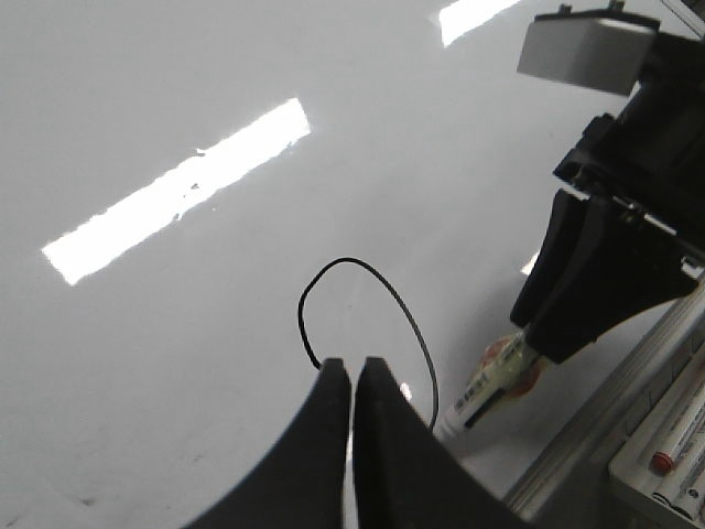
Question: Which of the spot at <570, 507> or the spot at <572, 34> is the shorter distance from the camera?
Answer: spot at <572, 34>

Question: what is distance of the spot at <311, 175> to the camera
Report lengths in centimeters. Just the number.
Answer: 33.3

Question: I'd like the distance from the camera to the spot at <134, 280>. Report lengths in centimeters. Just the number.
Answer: 28.2

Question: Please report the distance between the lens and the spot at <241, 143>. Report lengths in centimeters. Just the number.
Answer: 32.9

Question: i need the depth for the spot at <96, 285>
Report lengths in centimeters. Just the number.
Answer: 27.6

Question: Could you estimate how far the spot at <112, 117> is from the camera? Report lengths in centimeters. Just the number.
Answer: 31.3

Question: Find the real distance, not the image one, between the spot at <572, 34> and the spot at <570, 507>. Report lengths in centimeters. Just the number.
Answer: 37.1

